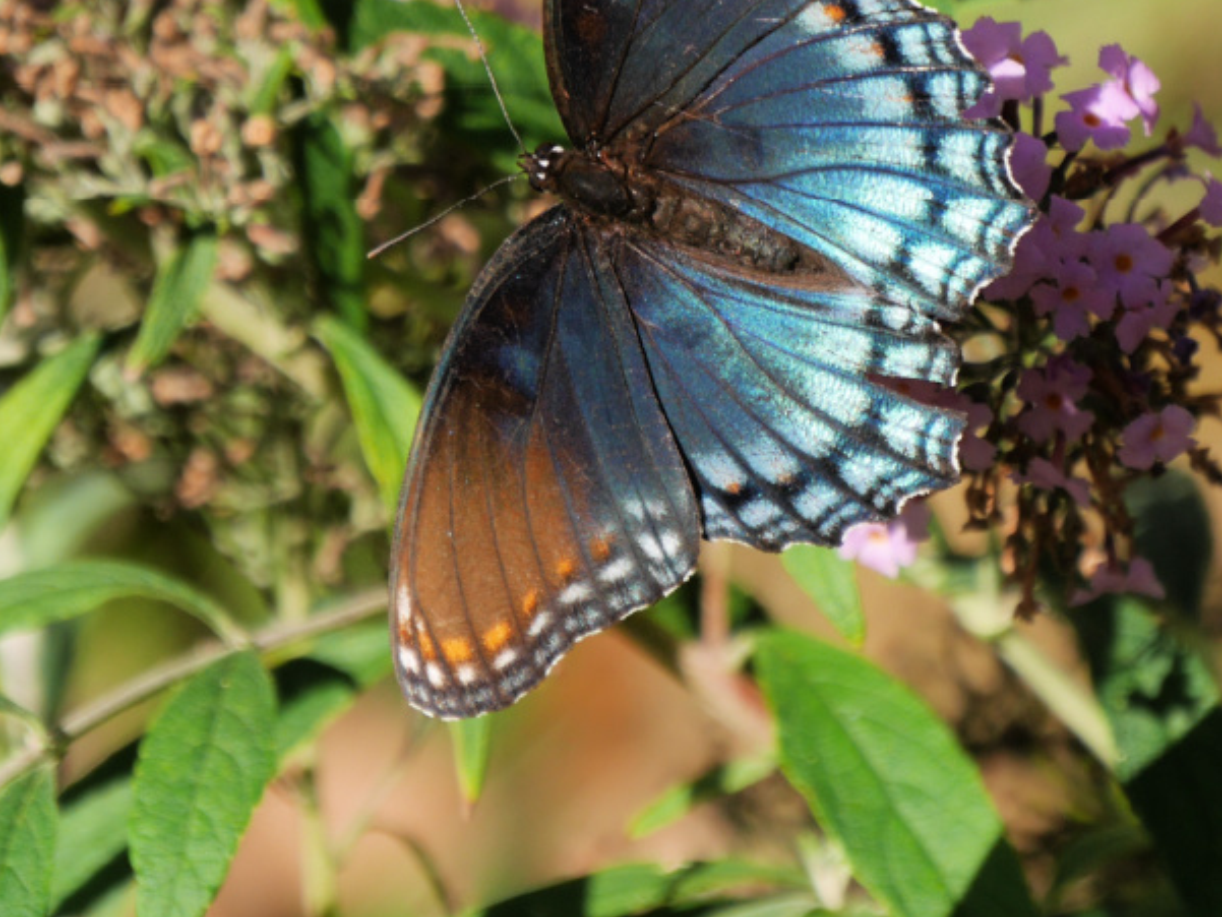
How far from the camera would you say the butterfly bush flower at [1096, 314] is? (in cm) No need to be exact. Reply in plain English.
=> Relative to the camera, the butterfly bush flower at [1096, 314] sits at a depth of 15 centimeters.
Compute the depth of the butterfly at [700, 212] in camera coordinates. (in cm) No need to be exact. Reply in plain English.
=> The distance between the lens and the butterfly at [700, 212] is 18 centimeters.
